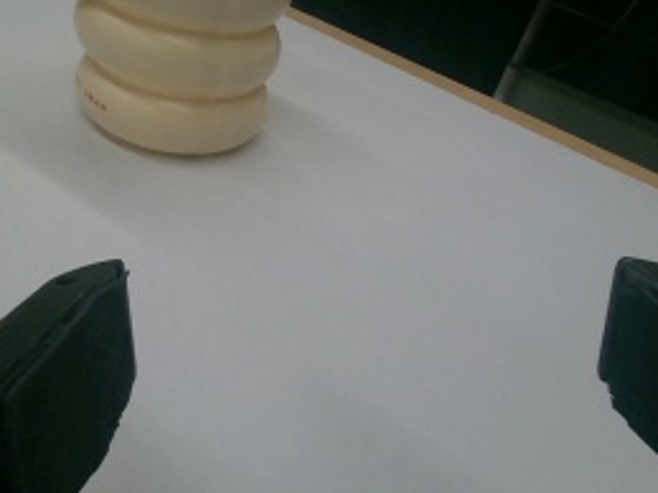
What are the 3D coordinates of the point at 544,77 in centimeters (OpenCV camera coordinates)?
(66.2, -51.9, 170.7)

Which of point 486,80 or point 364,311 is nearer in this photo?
point 364,311

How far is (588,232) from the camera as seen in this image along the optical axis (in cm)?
34.3

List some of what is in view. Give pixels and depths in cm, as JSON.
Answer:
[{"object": "holder", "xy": [184, 49], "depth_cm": 24.9}]

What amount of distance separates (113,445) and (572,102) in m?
1.812

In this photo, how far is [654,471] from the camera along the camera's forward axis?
205 millimetres

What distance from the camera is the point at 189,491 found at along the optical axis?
15.4cm

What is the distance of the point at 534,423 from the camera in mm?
209

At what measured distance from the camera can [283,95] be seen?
0.385 metres

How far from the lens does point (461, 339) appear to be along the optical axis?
23.6 centimetres

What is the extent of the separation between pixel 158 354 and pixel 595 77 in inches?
70.05

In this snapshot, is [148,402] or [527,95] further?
[527,95]

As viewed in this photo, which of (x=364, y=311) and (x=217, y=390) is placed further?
(x=364, y=311)

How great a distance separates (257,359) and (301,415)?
0.087 feet

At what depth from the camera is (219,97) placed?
0.272 m

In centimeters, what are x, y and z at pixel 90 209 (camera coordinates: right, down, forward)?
(-10.4, -1.6, 23.7)

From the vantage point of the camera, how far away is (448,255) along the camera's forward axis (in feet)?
0.929

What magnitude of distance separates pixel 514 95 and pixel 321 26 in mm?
1330
